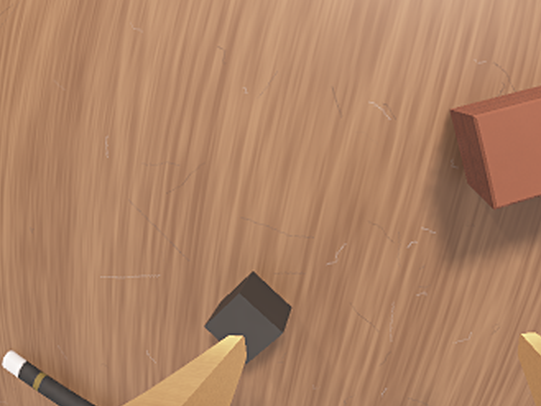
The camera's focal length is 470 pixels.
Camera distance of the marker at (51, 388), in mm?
I'd say 272 mm.
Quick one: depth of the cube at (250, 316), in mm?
209 mm or so.
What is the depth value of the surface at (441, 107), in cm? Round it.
That's 20 cm.
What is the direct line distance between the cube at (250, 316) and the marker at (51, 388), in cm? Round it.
That's roughly 16 cm.
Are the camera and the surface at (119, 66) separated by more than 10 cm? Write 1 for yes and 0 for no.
1
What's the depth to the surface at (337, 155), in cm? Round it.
I'd say 21 cm.
